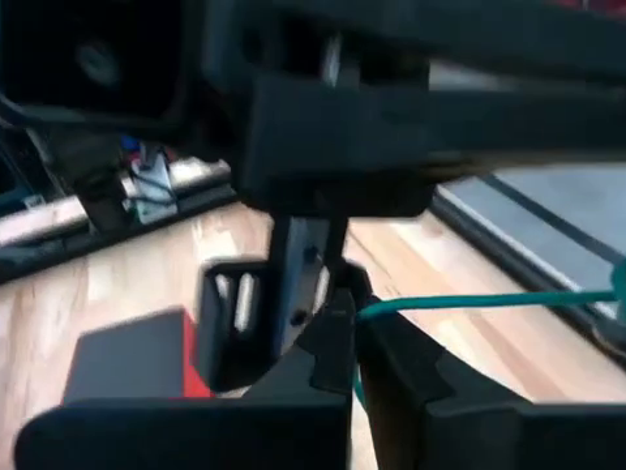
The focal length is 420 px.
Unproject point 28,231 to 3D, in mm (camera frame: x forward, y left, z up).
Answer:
(606, 411, 5)

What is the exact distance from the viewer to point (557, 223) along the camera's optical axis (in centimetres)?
163.1

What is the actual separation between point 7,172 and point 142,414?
2.707m

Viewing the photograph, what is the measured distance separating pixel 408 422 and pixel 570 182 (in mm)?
2113

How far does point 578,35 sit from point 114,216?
1.809 feet

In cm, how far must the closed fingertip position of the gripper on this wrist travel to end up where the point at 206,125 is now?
6.0

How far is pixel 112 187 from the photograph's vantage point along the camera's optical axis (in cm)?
51.4

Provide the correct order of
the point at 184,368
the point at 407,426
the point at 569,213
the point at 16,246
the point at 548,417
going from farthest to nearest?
the point at 569,213
the point at 16,246
the point at 184,368
the point at 407,426
the point at 548,417

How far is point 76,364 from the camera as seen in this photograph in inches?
13.53

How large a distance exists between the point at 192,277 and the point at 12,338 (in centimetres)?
19.9

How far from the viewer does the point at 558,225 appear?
1623mm

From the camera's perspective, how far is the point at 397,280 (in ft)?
1.446

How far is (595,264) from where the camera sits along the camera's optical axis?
4.701ft

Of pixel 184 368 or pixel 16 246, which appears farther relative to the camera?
pixel 16 246

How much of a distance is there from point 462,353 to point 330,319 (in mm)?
313

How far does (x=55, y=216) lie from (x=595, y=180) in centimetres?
202.0

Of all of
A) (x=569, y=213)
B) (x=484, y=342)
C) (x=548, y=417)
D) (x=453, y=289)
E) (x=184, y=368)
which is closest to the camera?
(x=548, y=417)

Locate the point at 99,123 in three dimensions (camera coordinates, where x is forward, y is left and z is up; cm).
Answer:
(9.1, 4.6, 2.4)

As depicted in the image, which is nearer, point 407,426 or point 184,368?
point 407,426

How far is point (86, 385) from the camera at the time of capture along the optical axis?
1.065 feet

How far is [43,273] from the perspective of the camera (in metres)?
0.541

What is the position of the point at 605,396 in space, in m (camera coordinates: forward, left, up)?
(0.312, -0.220, -0.121)

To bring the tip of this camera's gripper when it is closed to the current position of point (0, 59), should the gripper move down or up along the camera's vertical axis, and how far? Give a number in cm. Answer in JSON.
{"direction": "up", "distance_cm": 5.4}

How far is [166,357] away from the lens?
33.6cm

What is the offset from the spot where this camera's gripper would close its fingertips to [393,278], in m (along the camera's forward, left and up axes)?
(0.334, -0.073, -0.027)

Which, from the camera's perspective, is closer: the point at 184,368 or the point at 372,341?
the point at 372,341

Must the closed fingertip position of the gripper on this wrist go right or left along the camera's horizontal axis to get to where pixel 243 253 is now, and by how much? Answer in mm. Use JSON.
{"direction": "left", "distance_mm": 96}
